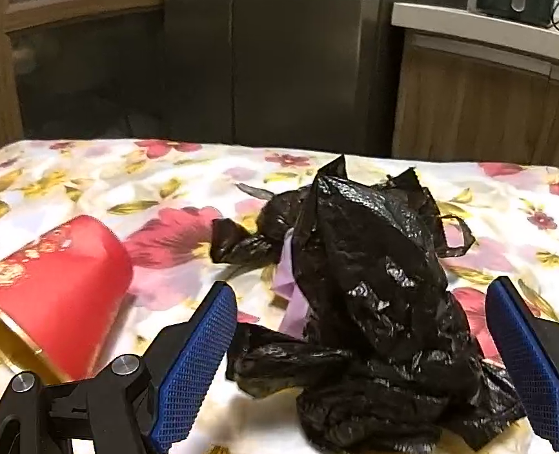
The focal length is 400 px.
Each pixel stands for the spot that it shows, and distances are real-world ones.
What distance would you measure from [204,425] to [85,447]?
6.1 centimetres

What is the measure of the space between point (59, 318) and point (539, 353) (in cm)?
18.2

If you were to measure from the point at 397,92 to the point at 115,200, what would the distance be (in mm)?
742

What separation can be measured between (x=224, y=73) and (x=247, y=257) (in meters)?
0.842

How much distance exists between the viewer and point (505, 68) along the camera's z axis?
2.067ft

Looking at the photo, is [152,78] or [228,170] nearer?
[228,170]

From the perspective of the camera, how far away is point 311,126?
2.786ft

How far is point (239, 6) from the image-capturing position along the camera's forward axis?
2.733ft

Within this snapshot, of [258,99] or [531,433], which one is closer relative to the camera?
[531,433]

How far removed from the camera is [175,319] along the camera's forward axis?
0.214 meters

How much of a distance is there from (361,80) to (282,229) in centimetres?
60.1

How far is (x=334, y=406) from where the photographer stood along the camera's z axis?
0.450 ft

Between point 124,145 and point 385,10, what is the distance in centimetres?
59.0

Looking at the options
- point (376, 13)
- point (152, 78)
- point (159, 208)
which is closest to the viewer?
point (159, 208)

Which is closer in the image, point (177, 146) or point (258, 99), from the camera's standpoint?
point (177, 146)

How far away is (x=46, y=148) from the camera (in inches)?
16.81

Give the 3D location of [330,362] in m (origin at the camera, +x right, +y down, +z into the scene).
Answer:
(0.016, 0.048, 0.133)

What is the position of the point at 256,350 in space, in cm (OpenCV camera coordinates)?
(-1.0, 4.5, 13.9)

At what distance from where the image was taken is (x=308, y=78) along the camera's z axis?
0.796 meters

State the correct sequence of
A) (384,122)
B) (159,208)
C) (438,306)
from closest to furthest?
(438,306)
(159,208)
(384,122)

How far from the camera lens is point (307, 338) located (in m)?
0.153

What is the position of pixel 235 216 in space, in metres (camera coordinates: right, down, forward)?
(-0.033, -0.008, 0.299)

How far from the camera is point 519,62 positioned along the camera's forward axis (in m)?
0.605
